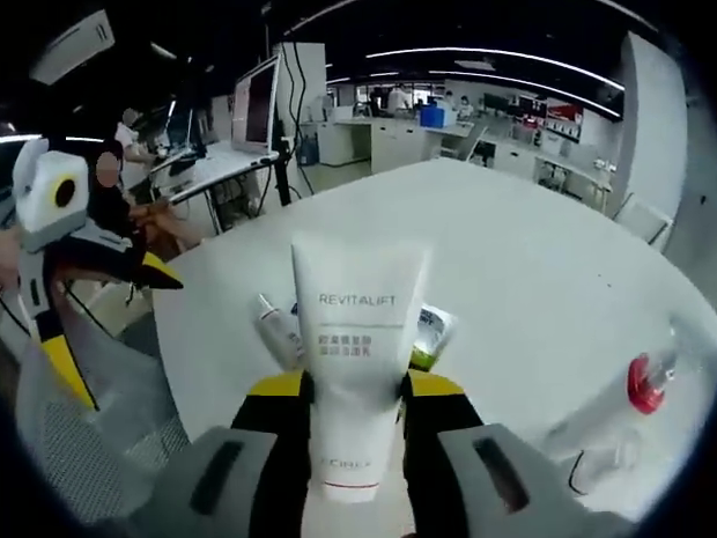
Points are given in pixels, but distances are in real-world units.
Going straight from the spot at pixel [223, 347] to the spot at pixel [335, 296] covers 23.4 centimetres.
Comparing the spot at pixel [440, 189] with the spot at pixel [223, 347], the nearer to the camera is the spot at pixel [223, 347].
Between the spot at pixel [200, 403] and the spot at pixel [325, 134], the one more in the foreground is the spot at pixel [200, 403].
The camera's distance to the spot at pixel [433, 344] comes out to 24.9 centimetres.
The estimated depth of the spot at pixel [275, 154] from the camera is 49.7 centimetres.
Along the camera's viewing axis, the spot at pixel [335, 296] is 9.8 centimetres out.
